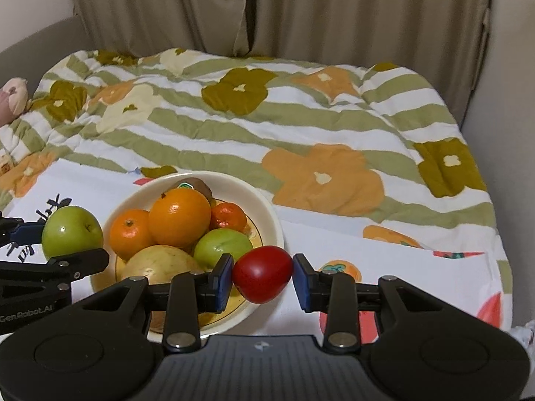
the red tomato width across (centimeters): 3.0
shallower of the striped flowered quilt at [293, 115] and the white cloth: white cloth
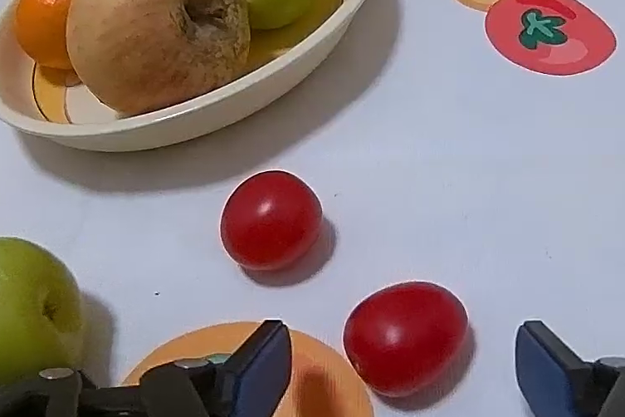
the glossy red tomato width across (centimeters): 3.4
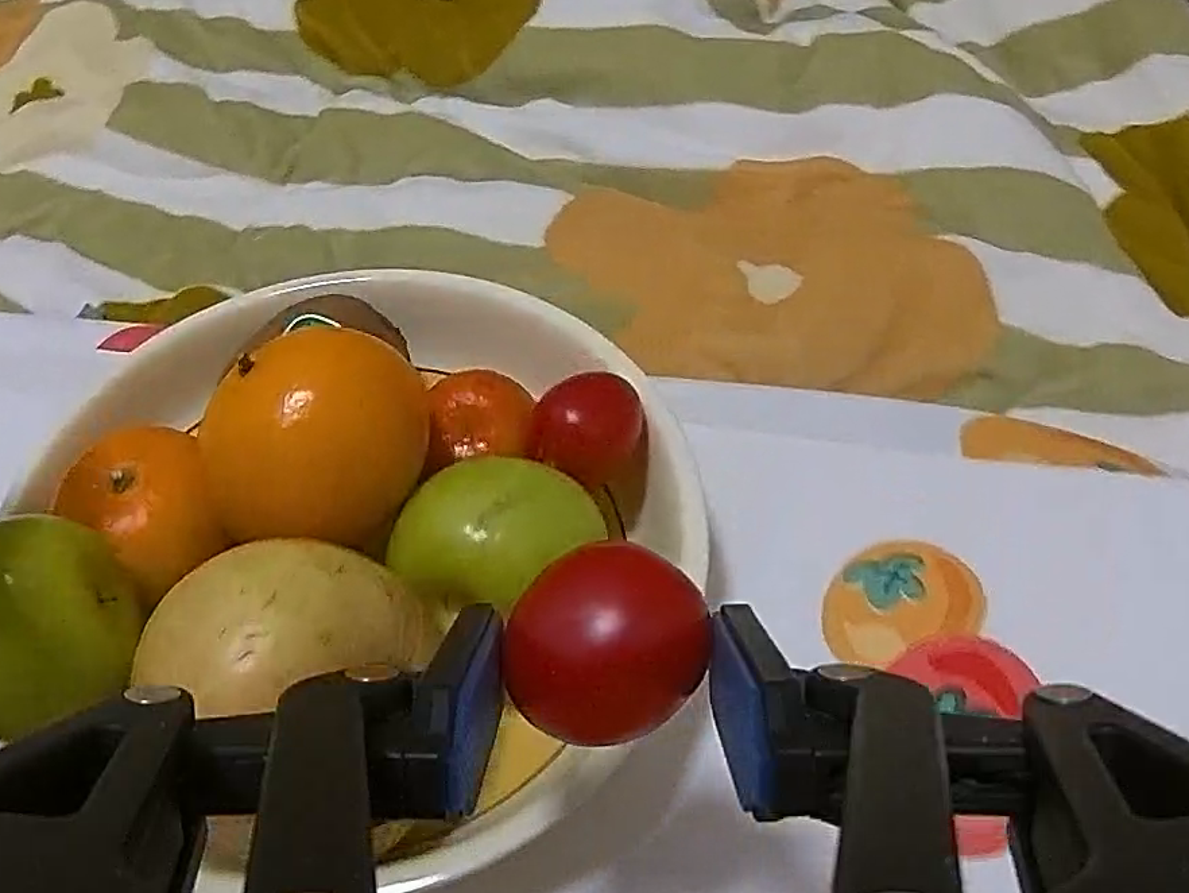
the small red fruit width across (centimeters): 2.9
